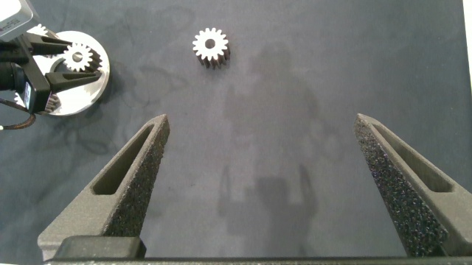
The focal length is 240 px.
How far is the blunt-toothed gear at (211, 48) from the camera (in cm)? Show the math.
Physical span ≈ 5.6 cm
Endpoints: (208, 28), (214, 68)
Apparent span = √((214 - 208)² + (68 - 28)²) = 40 px
Distance = focal length · physical span / apparent span = 240 · 5.6 / 40 = 33.6 cm
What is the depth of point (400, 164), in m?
0.088
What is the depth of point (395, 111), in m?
0.328
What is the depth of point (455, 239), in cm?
6.5
